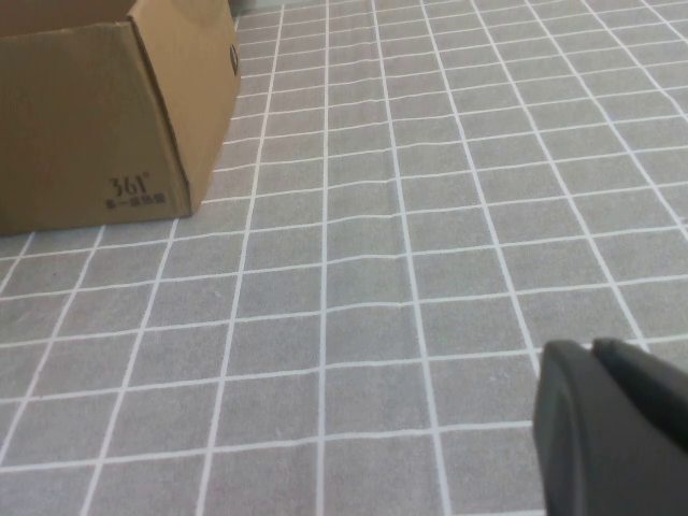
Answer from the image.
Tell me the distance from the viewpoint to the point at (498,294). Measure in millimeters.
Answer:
~328 millimeters
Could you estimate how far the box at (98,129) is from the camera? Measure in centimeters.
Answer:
~37.5 centimeters
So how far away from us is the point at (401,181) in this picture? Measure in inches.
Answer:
~16.5 inches
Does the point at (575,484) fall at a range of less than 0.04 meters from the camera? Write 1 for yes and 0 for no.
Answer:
0
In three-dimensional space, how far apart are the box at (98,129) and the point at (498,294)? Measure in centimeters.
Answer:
~24.2 centimeters
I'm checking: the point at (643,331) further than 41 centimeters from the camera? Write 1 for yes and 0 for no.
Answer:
0
